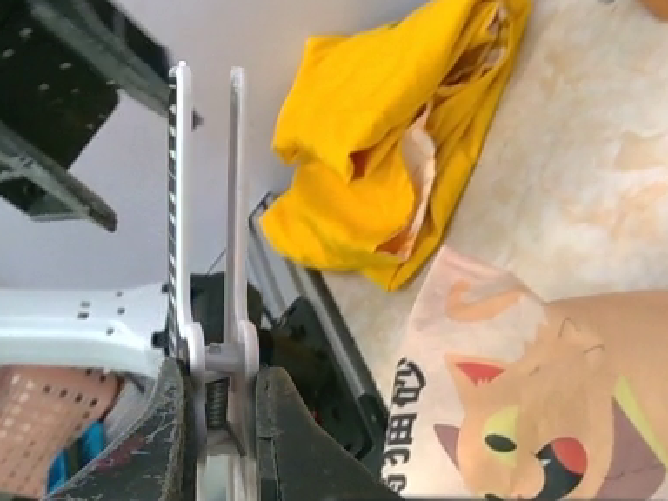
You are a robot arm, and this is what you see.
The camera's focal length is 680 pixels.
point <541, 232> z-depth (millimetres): 479
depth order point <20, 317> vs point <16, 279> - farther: point <16, 279>
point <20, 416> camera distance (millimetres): 854
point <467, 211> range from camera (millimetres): 548
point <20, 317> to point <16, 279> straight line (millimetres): 331
